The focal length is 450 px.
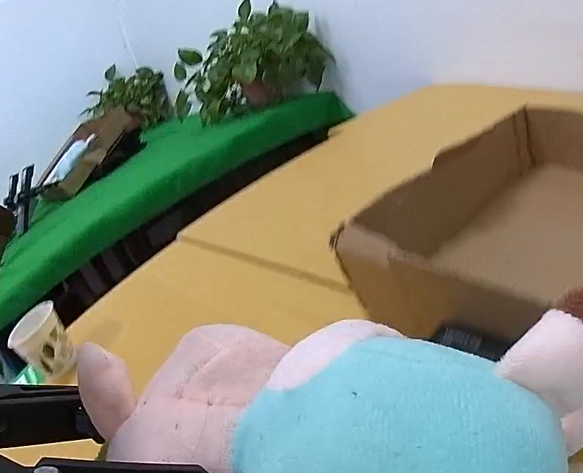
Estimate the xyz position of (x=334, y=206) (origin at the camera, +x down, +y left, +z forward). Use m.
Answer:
(-0.038, -0.053, 0.564)

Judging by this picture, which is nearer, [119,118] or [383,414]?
[383,414]

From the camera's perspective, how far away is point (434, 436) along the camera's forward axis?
8.9 cm

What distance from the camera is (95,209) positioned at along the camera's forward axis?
1067 millimetres

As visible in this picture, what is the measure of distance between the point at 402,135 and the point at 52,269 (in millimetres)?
770

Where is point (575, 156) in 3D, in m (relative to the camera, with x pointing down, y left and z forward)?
(-0.117, -0.326, 0.461)

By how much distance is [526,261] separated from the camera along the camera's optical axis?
34.0 centimetres

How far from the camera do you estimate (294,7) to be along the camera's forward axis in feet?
4.276

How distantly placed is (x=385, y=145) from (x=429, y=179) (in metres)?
0.364

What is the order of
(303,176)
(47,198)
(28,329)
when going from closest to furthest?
(28,329)
(303,176)
(47,198)

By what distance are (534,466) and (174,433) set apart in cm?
10.8

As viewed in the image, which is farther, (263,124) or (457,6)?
(263,124)

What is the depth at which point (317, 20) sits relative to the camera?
1274 millimetres

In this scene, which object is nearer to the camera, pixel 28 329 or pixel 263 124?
pixel 28 329

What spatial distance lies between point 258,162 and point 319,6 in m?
0.509

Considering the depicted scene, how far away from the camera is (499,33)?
90.4 cm

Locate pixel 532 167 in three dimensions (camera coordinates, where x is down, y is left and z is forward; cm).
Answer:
(-10.0, -28.7, 50.0)

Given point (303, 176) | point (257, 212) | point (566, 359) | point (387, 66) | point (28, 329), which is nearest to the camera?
point (566, 359)

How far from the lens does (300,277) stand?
1.458 ft

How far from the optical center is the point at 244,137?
121.0 cm

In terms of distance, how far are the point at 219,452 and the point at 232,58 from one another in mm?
1259

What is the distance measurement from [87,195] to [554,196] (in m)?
1.248

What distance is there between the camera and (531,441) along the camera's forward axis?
0.277 ft
